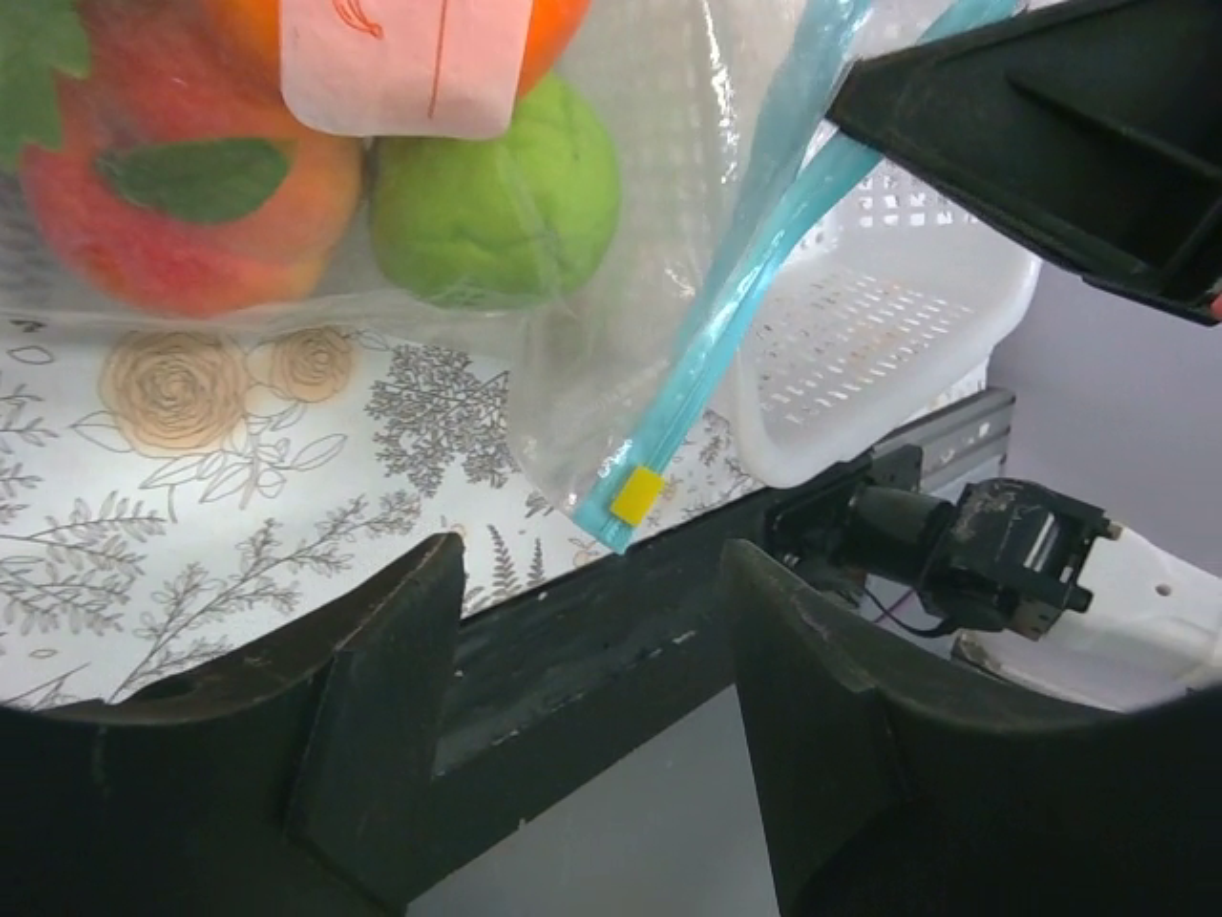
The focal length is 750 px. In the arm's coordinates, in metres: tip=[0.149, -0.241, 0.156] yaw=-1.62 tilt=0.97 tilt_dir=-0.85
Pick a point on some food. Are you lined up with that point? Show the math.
Food: pixel (159, 90)
Going straight down, the gripper lands at: (283, 441)
Error right in the picture ≈ -0.052 m
Error up in the picture ≈ 0.085 m
Picture right, in the arm's axes = (cos(yaw), sin(yaw)) = (cos(-1.62), sin(-1.62)) = (-0.049, -0.999)
Picture up, in the arm's axes = (-sin(yaw), cos(yaw)) = (0.999, -0.049)
Move = error right × picture right + error up × picture up = -0.052 × (-0.049, -0.999) + 0.085 × (0.999, -0.049) = (0.087, 0.048) m
New position = tip + move = (0.149, -0.241) + (0.087, 0.048) = (0.236, -0.193) m
Distance to move = √(0.087² + 0.048²) = 0.099 m
Lined up (within 0.02 m)? 0.099 ≥ 0.02, so no
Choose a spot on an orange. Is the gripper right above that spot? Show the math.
Orange: pixel (256, 48)
Going straight down, the gripper lands at: (283, 441)
Error right in the picture ≈ -0.045 m
Error up in the picture ≈ 0.088 m
Picture right, in the arm's axes = (cos(yaw), sin(yaw)) = (cos(-1.62), sin(-1.62)) = (-0.049, -0.999)
Picture up, in the arm's axes = (-sin(yaw), cos(yaw)) = (0.999, -0.049)
Move = error right × picture right + error up × picture up = -0.045 × (-0.049, -0.999) + 0.088 × (0.999, -0.049) = (0.090, 0.041) m
New position = tip + move = (0.149, -0.241) + (0.090, 0.041) = (0.239, -0.200) m
Distance to move = √(0.090² + 0.041²) = 0.099 m
Lined up (within 0.02 m)? 0.099 ≥ 0.02, so no
